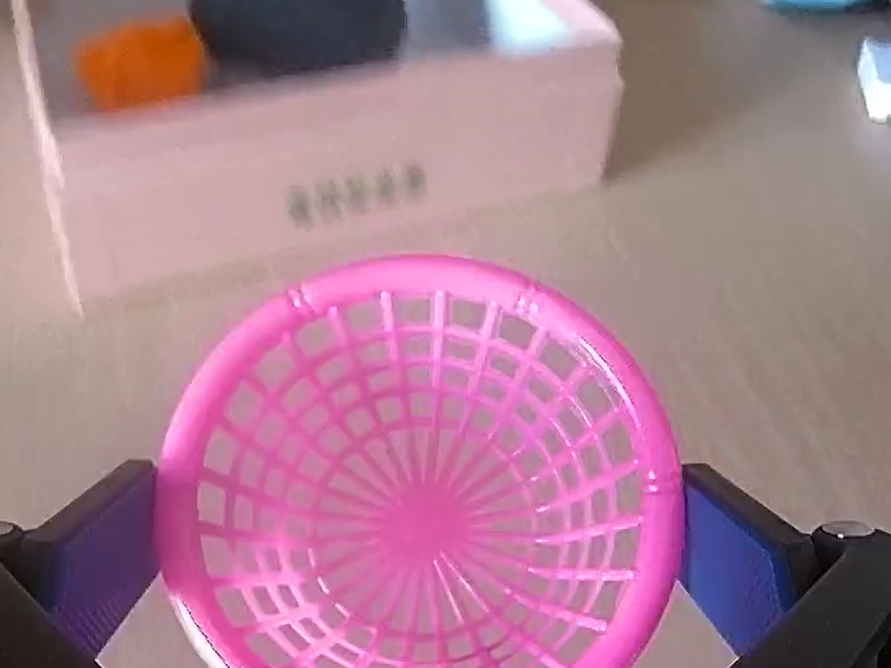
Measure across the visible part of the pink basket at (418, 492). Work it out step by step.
Real span ~ 7.6 cm
Opposite edges: (156, 502), (682, 494)
Span in pixels = sqrt((682 - 156)**2 + (502 - 494)**2) = 526 px
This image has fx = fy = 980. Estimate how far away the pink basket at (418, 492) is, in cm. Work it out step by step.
Distance = focal length * real span / span in pixels = 980 * 7.6 / 526 = 14.2 cm
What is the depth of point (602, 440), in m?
0.138
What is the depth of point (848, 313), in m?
0.332
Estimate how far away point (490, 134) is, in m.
0.332
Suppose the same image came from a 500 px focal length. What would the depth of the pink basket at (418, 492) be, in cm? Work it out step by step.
Distance = focal length * real span / span in pixels = 500 * 7.6 / 526 = 7.2 cm
